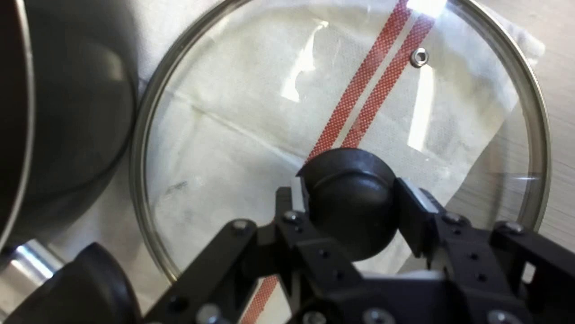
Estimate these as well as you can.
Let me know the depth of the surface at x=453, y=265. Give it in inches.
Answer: Maybe 3.7 in.
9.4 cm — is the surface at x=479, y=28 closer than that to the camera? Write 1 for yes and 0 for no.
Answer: 0
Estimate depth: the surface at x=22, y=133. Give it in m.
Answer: It's about 0.111 m away.
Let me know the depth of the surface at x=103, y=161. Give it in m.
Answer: Close to 0.179 m.
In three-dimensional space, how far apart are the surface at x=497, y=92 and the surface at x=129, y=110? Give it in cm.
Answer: roughly 23.2 cm
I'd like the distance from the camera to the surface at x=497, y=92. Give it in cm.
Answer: 21.2 cm from the camera.
